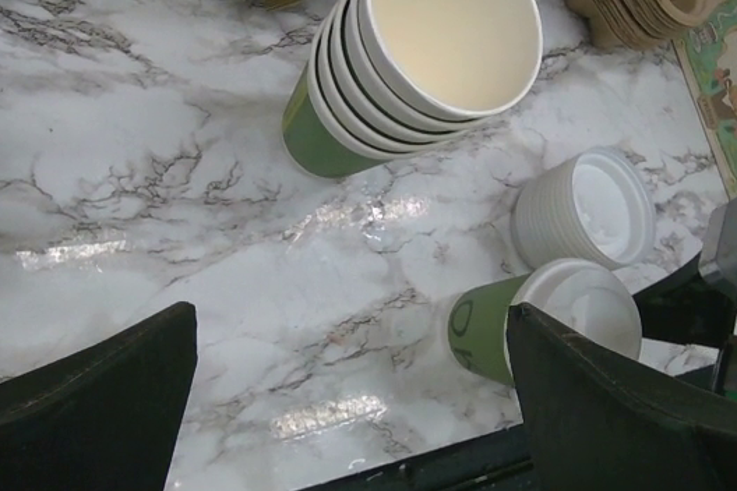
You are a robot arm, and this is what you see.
The white lid at pixel column 571, row 289, relative to the gripper: left side or right side?
right
Sideways adjustment for the lidless green cup at pixel column 323, row 148 (cm)? No need to be exact.
left: 2 cm
Distance from the jaw tips to the lidless green cup at pixel column 323, row 148 along the approach axis (cm)? No need to be exact.
16 cm
